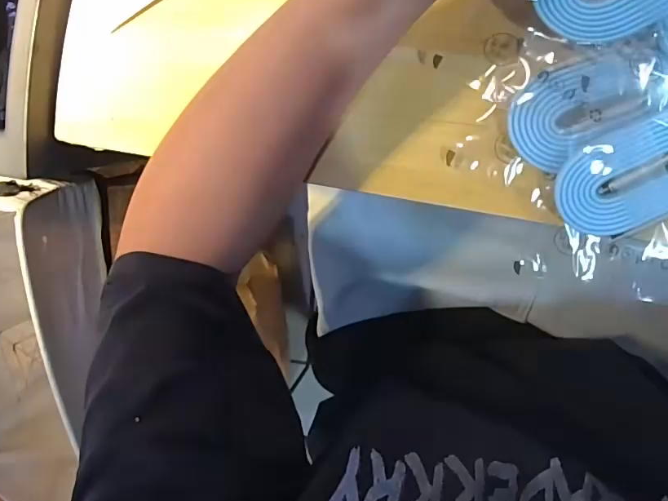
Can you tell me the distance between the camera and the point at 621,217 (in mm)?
243

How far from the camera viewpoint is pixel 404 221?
437 millimetres

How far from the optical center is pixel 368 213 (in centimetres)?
44.9

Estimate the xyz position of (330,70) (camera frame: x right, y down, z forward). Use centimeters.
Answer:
(-0.5, -7.8, 21.4)

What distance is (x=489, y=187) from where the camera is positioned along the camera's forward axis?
0.276 metres

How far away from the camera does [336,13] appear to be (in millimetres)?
194

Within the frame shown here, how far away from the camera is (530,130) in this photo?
0.249 meters

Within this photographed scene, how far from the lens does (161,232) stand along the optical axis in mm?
266

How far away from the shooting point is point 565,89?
0.230 metres

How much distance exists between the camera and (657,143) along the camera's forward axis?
221mm

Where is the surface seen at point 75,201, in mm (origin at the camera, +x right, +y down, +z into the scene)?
(-285, -45, 487)

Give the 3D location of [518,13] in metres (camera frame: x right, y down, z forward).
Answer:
(0.096, -0.134, 0.245)
